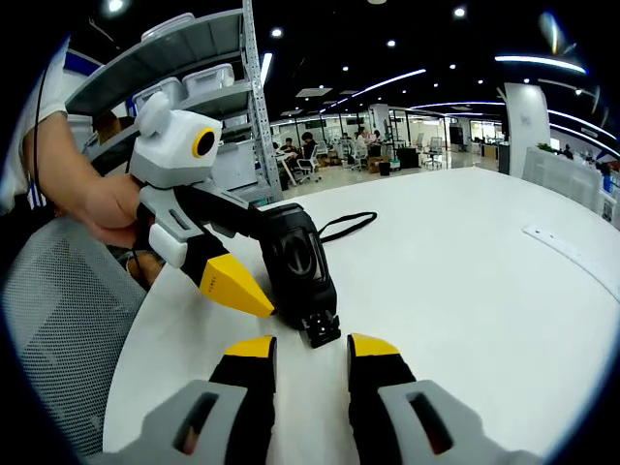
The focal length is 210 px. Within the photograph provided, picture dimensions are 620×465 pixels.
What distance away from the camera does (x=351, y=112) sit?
528.6cm

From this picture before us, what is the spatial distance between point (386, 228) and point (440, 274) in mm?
124

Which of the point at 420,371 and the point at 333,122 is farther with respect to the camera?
the point at 333,122

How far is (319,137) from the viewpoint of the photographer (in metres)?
5.391

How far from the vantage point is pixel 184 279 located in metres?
0.247

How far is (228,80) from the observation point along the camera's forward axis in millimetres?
734

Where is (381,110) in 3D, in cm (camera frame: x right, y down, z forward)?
(201.1, -381.2, 496.4)

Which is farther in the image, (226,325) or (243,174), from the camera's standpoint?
(243,174)

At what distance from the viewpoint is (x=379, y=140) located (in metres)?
4.755

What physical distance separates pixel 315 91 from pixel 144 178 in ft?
18.974

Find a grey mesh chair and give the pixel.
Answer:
(57,320)

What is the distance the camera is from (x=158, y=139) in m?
0.108

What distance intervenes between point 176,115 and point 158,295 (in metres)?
0.229

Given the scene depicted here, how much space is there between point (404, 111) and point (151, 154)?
6.883 metres

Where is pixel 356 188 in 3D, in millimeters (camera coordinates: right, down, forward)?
(112, -135, 519)

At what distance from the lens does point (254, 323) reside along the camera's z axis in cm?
16.4

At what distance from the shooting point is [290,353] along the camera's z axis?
0.434 feet

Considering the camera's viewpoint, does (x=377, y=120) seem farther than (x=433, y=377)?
Yes
